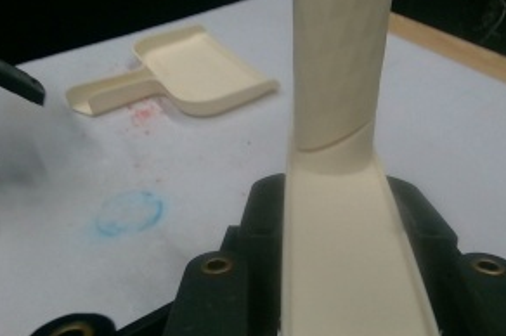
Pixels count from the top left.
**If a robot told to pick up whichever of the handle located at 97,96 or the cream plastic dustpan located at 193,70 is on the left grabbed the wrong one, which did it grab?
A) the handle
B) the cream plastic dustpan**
B

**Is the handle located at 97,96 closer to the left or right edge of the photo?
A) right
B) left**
B

